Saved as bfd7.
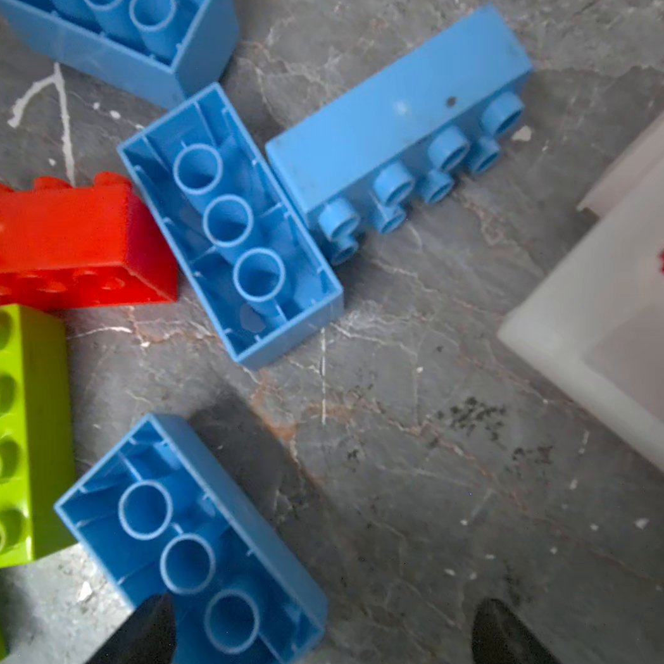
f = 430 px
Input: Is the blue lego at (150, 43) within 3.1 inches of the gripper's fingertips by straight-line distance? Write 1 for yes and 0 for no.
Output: 0
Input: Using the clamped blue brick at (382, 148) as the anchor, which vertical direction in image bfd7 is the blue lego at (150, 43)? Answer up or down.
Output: Up.
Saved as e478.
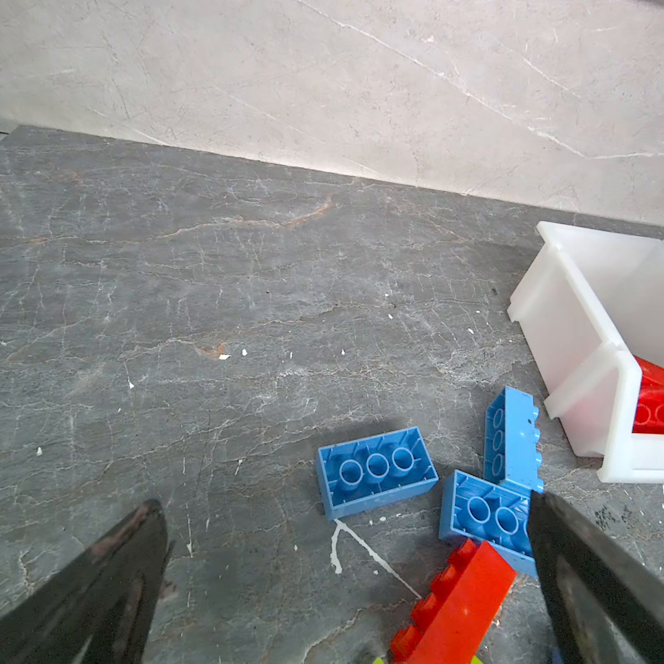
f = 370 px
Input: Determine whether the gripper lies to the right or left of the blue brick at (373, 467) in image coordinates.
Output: Left.
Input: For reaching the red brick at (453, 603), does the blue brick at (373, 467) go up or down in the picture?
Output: Down.
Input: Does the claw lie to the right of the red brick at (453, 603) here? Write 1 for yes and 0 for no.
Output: 0
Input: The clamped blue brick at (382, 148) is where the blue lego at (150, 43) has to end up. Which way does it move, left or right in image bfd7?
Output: Right.
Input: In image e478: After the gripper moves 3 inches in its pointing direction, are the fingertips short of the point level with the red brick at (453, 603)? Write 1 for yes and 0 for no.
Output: 0
